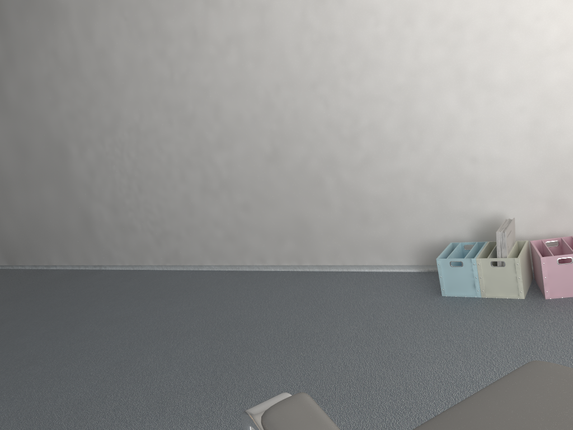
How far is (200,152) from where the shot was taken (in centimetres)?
352

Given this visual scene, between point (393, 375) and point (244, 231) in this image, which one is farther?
point (244, 231)

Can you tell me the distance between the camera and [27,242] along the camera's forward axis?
17.4 ft

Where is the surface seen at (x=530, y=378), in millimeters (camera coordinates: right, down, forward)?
(371, 249, 755)

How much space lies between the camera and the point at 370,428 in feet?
5.15

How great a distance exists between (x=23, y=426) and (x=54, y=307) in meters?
1.76

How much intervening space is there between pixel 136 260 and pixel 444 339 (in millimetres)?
3004

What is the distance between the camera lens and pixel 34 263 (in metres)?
5.32

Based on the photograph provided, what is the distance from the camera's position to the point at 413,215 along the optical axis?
276 centimetres

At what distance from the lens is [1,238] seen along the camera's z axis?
559cm

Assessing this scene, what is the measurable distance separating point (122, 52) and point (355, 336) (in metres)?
2.74

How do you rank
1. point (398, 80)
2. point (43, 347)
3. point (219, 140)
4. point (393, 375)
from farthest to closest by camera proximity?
point (219, 140) > point (43, 347) > point (398, 80) > point (393, 375)

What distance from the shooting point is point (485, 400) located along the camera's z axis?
0.73 meters

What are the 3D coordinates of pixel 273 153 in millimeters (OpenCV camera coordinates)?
(-80, -395, 3167)

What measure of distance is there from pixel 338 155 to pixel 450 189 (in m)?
0.67

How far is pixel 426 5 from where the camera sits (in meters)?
2.42

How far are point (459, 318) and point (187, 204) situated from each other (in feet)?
7.38

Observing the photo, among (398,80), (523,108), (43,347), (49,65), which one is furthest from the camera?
(49,65)

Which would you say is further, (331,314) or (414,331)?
(331,314)

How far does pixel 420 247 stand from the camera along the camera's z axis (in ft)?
9.15

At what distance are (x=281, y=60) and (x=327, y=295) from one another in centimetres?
141

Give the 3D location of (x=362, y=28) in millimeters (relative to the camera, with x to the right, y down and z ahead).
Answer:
(401, -986, 2622)

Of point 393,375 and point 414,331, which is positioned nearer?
point 393,375
